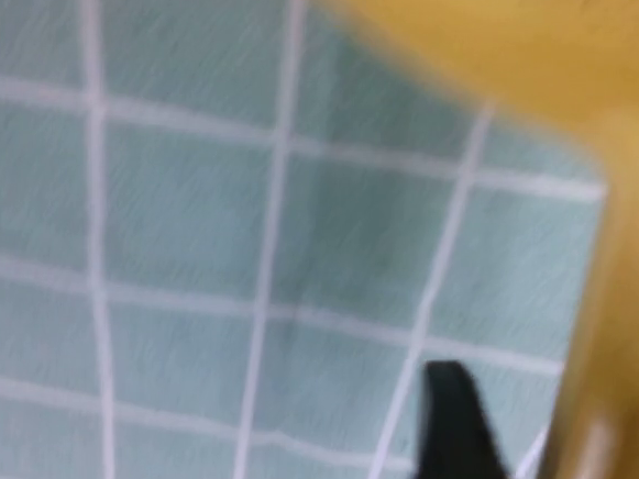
I need the depth offset of the point at (315, 244) relative to the point at (197, 52), please. Reply in plain English.
Answer:
The front-to-back separation from the point at (197, 52) back to the point at (315, 244) is 1.0 inches.
I need the depth offset of the point at (196, 366) relative to the point at (2, 186), please. Reply in plain English.
Answer:
The front-to-back separation from the point at (2, 186) back to the point at (196, 366) is 1.2 inches.
What distance separates the point at (185, 296) from the camera? Reply in plain English.
Answer:
The camera depth at the point at (185, 296) is 8.1 inches.
What depth would a depth sensor at the camera report for the point at (64, 219)? Reply in plain English.
Answer:
Relative to the camera, the point at (64, 219) sits at a depth of 7.7 inches.
Guess how far the point at (373, 240) is from the lens. Reply in plain English.
Answer:
In camera coordinates, the point at (373, 240) has a depth of 7.4 inches.
